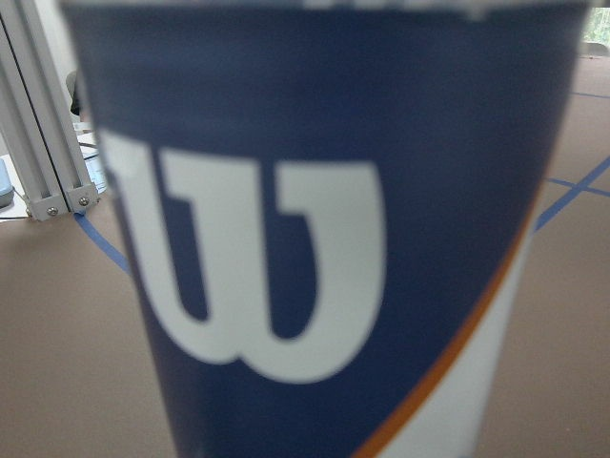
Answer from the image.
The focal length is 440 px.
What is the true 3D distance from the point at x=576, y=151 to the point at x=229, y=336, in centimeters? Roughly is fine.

About 56 centimeters

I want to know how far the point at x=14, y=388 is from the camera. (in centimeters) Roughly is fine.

About 27 centimeters

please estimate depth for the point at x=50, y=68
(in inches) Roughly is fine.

About 17 inches

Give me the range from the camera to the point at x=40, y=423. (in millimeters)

About 251 millimeters

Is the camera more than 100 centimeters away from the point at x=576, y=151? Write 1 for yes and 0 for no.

0

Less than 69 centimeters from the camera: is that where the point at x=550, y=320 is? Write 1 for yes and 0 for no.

1

